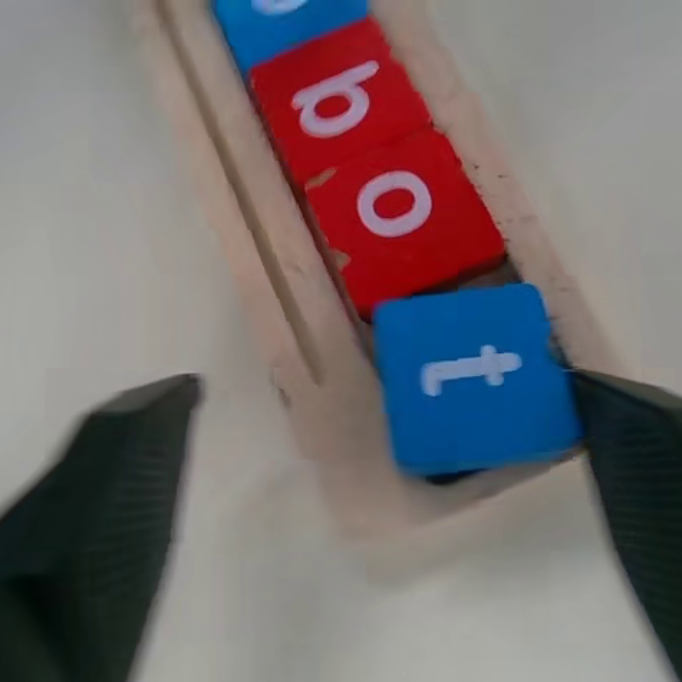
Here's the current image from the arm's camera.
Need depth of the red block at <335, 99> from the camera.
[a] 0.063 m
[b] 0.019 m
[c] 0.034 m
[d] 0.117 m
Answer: d
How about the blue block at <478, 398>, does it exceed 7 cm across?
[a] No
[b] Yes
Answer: a
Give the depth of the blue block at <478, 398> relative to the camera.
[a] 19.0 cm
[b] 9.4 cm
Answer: b
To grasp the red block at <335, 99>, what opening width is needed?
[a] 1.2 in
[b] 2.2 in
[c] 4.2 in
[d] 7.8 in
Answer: a
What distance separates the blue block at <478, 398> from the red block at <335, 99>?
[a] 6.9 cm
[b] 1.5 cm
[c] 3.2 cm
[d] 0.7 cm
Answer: a
